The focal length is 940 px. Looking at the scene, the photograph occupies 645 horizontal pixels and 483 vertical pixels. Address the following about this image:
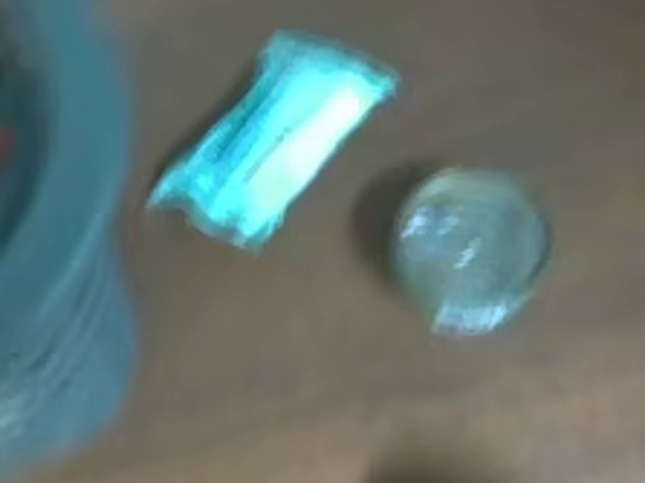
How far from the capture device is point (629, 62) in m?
0.56

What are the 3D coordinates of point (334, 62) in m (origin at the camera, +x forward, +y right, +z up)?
(0.528, 0.004, 0.097)

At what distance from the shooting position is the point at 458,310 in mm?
478

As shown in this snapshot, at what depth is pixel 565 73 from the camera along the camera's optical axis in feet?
1.83

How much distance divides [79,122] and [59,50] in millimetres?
21

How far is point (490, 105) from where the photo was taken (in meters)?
0.55

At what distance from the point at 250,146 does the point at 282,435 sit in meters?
0.15

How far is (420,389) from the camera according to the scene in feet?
1.61

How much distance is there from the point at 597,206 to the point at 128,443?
27.8cm

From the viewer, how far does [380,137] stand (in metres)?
0.54

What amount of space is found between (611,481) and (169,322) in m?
0.24

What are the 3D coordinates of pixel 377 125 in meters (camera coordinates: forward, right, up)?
(0.547, 0.028, 0.064)

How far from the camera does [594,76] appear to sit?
0.56 m

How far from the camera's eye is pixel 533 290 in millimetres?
508

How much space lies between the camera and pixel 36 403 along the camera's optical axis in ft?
1.10

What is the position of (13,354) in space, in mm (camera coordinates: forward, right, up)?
(211, -73, -26)

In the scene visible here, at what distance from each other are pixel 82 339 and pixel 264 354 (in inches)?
7.33

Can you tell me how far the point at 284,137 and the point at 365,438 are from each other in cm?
16.2
